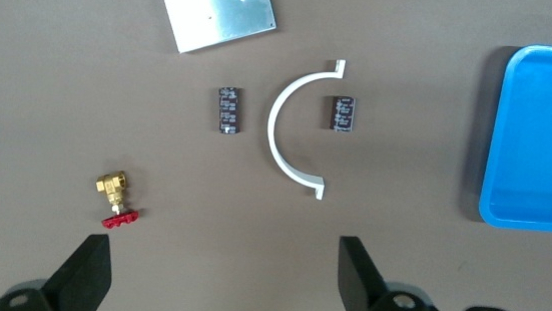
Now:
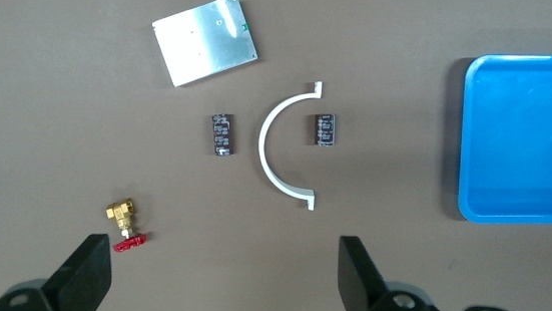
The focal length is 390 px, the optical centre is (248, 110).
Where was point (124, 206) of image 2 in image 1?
[116, 179]
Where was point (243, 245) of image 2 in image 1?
[242, 230]
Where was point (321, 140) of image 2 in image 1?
[337, 125]
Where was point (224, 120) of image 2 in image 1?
[233, 95]
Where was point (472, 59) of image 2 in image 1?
[516, 48]
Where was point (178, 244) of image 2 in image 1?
[172, 223]
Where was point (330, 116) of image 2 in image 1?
[350, 100]
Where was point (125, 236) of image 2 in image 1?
[116, 211]
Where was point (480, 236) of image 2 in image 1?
[496, 239]
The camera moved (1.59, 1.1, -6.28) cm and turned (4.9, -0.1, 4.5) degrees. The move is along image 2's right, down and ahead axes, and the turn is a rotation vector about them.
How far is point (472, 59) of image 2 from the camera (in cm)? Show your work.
Same point in image 1: (516, 48)
Lens distortion: small
With the camera's turn undone = (516, 48) rotated by (-4.9, 0.1, -4.5) degrees = (509, 61)
Shift in x = 509 - 472 = 37 px
Pixels from centre = 509 - 248 = 261 px
Depth = (focal length · move right - pixels from centre · move ahead) / shift = (390 · 1.59 - 261 · (-6.28)) / 37 = (620.1 - (-1639.08)) / 37 = 2259.18 / 37 = 61.1 cm
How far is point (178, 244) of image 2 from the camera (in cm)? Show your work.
Same point in image 1: (172, 223)
Lens distortion: small
With the camera's turn undone = (172, 223) rotated by (-4.9, 0.1, -4.5) degrees = (181, 266)
Shift in y = 266 - 244 = 22 px
Pixels from centre = 266 - 110 = 156 px
Depth = (focal length · move down - pixels from centre · move ahead) / shift = (390 · 1.1 - 156 · (-6.28)) / 22 = (429 - (-979.68)) / 22 = 1408.68 / 22 = 64.0 cm
